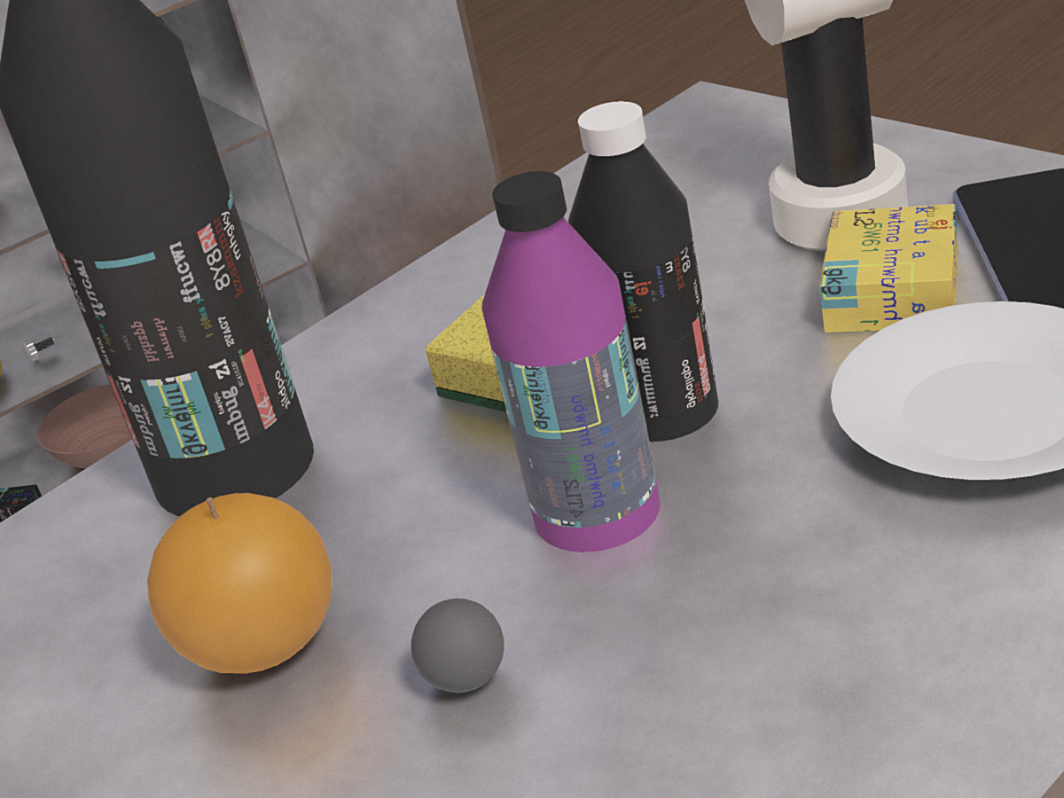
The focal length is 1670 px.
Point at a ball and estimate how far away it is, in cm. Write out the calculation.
Position in the image: (457, 645)
Edge pixels: (457, 598), (457, 692)
Size in the image = 692 - 598 = 94 px
Real size ≈ 3.9 cm
Distance from the camera = focal length * real size / size in the image = 1670 * 3.9 / 94 = 69.3 cm
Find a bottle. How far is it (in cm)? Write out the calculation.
Position in the image: (648, 268)
Edge pixels: (590, 109), (705, 423)
Size in the image = sqrt((705 - 590)^2 + (423 - 109)^2) = 334 px
Real size ≈ 17.2 cm
Distance from the camera = focal length * real size / size in the image = 1670 * 17.2 / 334 = 86.0 cm
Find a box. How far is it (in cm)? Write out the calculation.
Position in the image: (887, 266)
Edge pixels: (822, 273), (956, 264)
Size in the image = sqrt((956 - 822)^2 + (273 - 264)^2) = 134 px
Real size ≈ 6.9 cm
Distance from the camera = focal length * real size / size in the image = 1670 * 6.9 / 134 = 86.0 cm
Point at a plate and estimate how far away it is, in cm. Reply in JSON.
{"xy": [960, 391], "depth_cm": 82.0}
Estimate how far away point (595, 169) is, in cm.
77.7
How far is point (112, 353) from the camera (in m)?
0.813
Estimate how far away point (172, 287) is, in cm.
78.6
